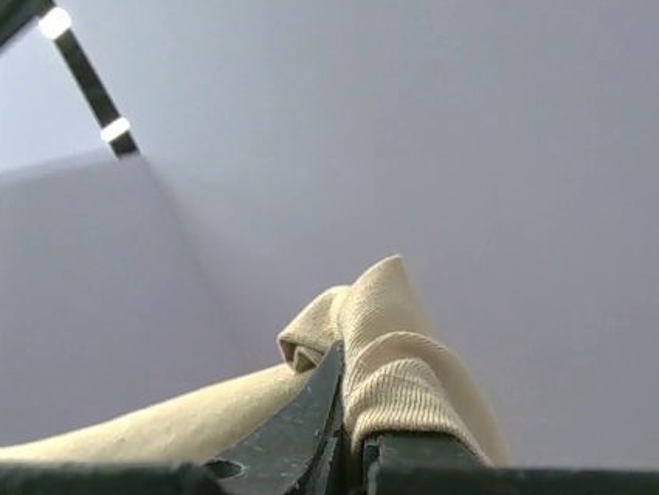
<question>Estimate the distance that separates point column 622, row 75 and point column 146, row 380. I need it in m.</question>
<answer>It's about 0.874 meters.</answer>
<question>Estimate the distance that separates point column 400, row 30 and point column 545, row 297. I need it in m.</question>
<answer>It's about 0.437 meters.</answer>
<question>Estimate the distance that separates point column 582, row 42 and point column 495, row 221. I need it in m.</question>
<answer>It's about 0.265 meters.</answer>
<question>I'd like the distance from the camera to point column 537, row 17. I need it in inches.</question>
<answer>It's about 30.4 inches away.</answer>
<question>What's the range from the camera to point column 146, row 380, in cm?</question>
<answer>106.5 centimeters from the camera.</answer>
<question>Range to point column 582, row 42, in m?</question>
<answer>Around 0.753 meters.</answer>
